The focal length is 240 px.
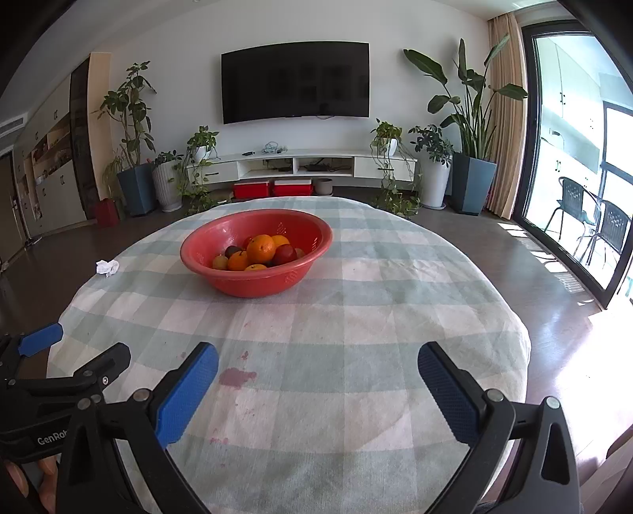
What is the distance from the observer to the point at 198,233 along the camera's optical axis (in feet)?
1.008

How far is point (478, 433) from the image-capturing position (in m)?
0.051

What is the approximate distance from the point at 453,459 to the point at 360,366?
0.119 metres

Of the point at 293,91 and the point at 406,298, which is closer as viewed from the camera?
the point at 406,298

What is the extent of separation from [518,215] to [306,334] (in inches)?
107.00

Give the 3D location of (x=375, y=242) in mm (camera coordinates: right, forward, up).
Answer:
(97, 396, 53)

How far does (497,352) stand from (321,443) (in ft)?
0.644

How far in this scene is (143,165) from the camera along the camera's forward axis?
1786 mm

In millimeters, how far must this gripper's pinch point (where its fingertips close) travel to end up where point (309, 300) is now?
148

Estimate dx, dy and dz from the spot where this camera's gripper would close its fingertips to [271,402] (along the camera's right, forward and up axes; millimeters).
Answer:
(-38, 46, -67)

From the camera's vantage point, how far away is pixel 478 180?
166.3 centimetres

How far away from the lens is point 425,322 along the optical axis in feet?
0.793

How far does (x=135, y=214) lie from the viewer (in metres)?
2.032

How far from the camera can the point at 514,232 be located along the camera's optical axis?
1653 mm

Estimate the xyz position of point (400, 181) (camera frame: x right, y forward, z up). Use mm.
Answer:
(729, 1918, 813)

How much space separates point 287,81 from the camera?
1628 mm

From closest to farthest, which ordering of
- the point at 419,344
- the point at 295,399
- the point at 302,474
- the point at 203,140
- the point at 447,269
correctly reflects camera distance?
the point at 302,474, the point at 295,399, the point at 419,344, the point at 447,269, the point at 203,140

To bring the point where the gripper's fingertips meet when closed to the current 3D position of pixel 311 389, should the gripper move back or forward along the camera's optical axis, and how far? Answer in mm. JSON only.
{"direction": "forward", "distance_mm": 57}

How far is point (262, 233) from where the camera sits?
0.380 m

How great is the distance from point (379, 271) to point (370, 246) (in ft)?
0.231

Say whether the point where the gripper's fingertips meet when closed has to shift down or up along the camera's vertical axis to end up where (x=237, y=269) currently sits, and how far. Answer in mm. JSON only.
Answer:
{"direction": "up", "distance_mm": 43}

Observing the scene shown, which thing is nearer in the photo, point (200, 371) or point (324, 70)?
point (200, 371)

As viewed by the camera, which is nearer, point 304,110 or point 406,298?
point 406,298

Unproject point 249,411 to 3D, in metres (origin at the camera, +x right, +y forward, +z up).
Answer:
(-0.055, 0.167, -0.110)

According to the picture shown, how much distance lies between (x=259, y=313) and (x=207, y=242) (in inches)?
5.64

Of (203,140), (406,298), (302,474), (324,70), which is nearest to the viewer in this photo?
(302,474)

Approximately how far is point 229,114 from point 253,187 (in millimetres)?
785
